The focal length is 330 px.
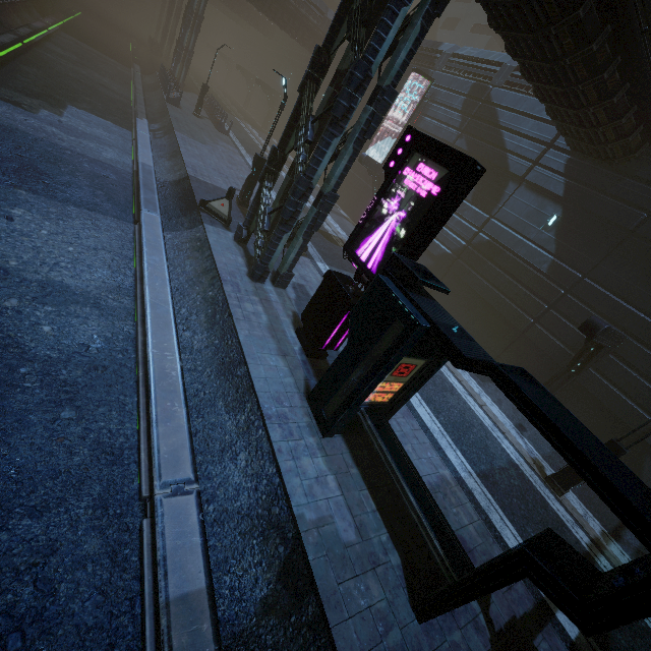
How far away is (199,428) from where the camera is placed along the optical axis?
22.6 feet

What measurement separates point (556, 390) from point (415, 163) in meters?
13.1

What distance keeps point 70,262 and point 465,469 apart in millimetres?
12207

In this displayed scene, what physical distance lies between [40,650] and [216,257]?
30.5 feet

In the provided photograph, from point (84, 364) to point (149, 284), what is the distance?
105 inches

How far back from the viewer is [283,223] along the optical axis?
994 centimetres

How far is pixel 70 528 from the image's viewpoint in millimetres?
4770

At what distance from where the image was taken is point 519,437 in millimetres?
12539

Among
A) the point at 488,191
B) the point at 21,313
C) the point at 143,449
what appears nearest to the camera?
the point at 143,449

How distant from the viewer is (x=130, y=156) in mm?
16500

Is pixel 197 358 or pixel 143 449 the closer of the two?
pixel 143 449

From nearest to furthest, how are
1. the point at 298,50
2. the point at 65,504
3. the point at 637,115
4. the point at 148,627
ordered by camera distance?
the point at 148,627, the point at 65,504, the point at 637,115, the point at 298,50

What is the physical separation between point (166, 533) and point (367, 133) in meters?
10.0

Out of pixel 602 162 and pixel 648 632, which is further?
pixel 602 162

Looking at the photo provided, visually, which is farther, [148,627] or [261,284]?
[261,284]

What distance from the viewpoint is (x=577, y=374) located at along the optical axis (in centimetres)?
1435

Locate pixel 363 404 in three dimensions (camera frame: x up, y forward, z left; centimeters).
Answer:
(-173, 714, -84)

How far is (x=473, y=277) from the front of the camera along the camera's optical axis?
1908cm

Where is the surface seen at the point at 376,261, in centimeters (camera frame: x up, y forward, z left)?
(154, 789, -125)

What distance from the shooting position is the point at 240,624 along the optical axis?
479 centimetres

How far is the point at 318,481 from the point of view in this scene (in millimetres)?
6285

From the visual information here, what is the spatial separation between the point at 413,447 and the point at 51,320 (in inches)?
360

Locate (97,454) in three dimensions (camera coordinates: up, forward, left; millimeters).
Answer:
(-2242, 5672, 3979)
